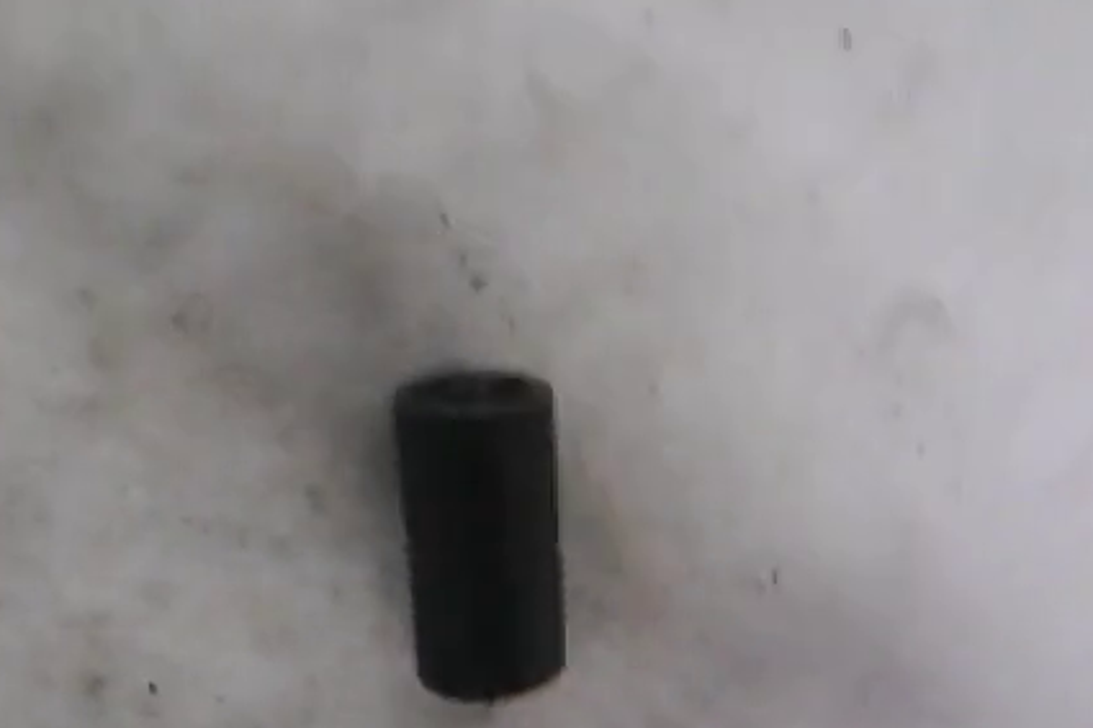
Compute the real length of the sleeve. 38 millimetres
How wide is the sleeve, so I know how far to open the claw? 17 millimetres
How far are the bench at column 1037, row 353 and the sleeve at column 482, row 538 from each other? 96 millimetres
